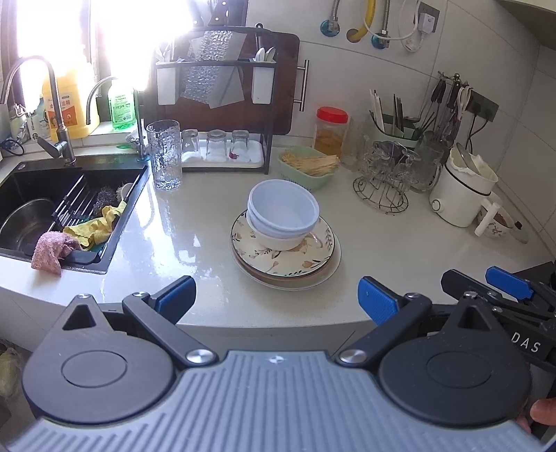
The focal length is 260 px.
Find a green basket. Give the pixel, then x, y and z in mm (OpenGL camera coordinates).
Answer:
(308,167), at (76, 124, -628)

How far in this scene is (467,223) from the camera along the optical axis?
61.6 centimetres

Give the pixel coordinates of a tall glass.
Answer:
(164,154)

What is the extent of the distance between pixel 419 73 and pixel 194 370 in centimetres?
92.9

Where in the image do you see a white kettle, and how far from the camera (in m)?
(459, 191), 0.574 m

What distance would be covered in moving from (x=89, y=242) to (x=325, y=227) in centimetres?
54.6

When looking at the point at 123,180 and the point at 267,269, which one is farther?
the point at 123,180

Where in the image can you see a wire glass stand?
(383,177)

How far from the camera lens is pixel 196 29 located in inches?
16.73

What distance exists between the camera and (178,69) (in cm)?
47.9

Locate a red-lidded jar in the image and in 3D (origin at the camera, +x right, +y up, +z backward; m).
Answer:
(330,131), at (0.150, 0.247, -0.700)

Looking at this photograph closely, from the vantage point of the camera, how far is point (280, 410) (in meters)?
0.042

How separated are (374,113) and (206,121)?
478 millimetres

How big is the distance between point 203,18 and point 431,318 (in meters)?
0.616

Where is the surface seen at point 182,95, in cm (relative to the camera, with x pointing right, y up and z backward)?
(-22.1, 28.7, -53.0)

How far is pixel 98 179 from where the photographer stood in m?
0.649

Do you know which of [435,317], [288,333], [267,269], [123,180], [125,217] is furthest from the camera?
[123,180]

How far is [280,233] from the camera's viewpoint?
0.399m

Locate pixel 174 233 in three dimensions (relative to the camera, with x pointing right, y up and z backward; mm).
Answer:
(-204, -29, -487)

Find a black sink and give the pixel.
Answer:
(42, 212)

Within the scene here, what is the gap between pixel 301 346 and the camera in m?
0.407

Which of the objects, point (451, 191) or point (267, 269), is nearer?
point (267, 269)

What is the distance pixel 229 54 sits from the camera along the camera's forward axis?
0.477 m
